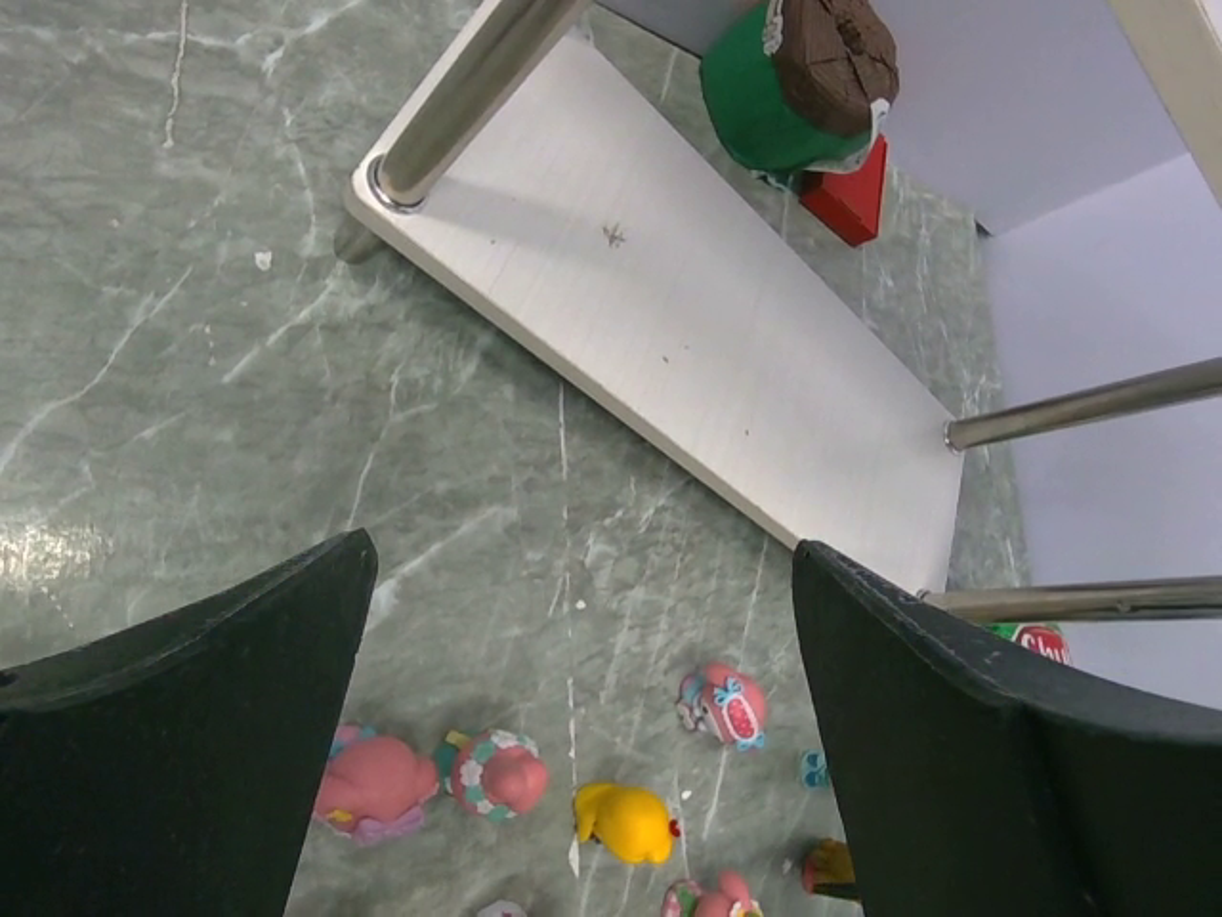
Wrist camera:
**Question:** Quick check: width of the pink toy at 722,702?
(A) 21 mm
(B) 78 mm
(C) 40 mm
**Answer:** C

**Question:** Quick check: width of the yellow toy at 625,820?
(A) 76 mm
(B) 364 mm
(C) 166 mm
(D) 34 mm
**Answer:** D

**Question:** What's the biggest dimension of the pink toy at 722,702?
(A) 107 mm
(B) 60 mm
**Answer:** B

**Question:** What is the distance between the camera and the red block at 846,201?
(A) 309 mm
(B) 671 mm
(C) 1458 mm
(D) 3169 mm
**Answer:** B

